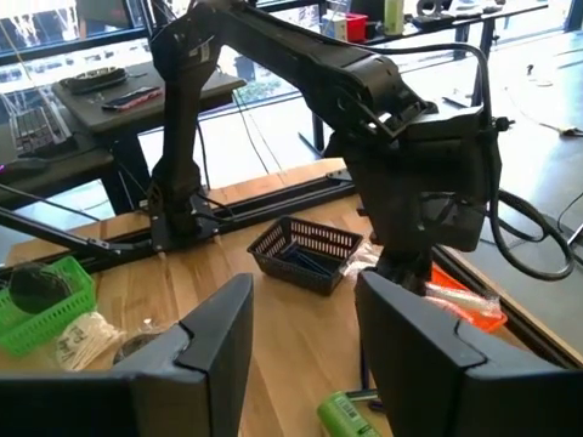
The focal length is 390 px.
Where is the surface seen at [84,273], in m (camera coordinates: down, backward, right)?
(0.089, -0.616, -0.334)

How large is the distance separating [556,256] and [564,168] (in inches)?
35.33

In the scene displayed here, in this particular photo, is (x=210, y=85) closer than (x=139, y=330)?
No

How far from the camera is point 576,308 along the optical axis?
156.6cm

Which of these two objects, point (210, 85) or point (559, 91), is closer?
point (210, 85)

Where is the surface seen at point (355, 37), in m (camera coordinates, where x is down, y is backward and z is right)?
(-1.053, -2.286, 0.367)

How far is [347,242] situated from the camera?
648 mm

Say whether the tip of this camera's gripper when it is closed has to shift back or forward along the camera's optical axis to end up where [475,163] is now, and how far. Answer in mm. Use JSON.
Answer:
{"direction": "forward", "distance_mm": 204}

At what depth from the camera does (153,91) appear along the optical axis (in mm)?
1106

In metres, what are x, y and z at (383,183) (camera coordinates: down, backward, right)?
(-0.032, -0.372, 0.085)

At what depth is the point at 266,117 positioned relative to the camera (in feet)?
11.953

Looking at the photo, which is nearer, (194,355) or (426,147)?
(194,355)

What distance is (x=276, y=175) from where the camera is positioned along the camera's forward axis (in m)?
0.926

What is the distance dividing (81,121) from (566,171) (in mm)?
2598

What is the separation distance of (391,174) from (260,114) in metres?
3.506

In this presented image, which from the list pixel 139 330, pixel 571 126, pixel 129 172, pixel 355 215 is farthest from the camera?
pixel 571 126

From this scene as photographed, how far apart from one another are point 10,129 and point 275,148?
2.038 m

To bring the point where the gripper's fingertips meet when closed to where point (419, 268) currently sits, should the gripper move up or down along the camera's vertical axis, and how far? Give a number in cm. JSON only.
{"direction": "down", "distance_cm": 3.4}

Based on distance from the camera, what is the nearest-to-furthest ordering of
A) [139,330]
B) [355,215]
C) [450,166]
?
[450,166], [139,330], [355,215]

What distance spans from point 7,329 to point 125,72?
971 mm

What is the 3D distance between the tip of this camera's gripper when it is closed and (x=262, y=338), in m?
0.468

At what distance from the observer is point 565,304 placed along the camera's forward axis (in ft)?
5.228

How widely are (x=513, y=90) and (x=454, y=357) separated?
13.546 feet

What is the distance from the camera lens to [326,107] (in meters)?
0.357

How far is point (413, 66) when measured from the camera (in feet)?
13.196

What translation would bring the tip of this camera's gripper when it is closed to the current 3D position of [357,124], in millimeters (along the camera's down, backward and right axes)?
(-100, -234, 51)

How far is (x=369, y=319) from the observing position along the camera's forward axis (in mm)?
95
